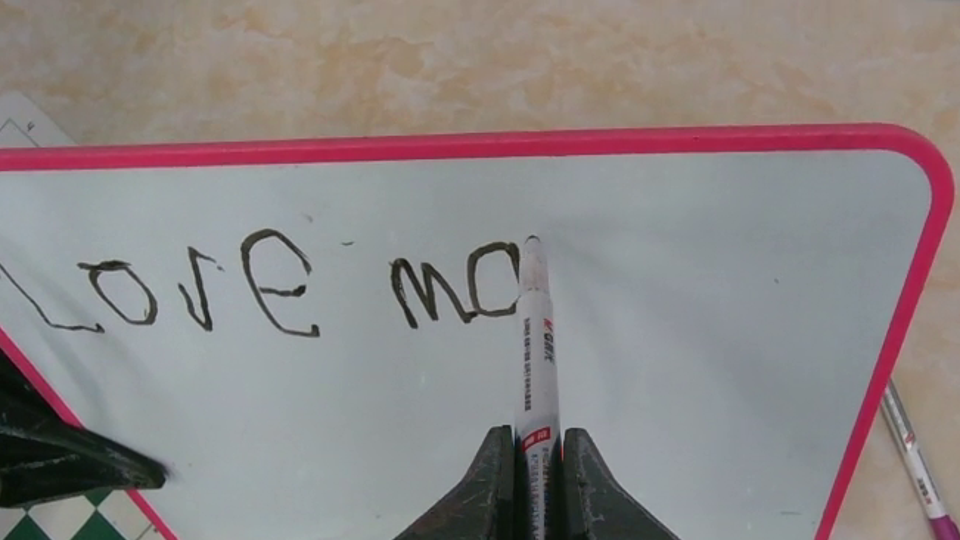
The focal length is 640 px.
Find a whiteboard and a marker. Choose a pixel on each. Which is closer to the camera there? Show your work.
Whiteboard: pixel (188, 273), depth ≈ 22.8 cm
Marker: pixel (947, 533), depth ≈ 36.0 cm
Depths: 22.8 < 36.0
Answer: whiteboard
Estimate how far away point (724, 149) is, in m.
0.181
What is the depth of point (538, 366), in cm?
13.9
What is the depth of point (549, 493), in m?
0.112
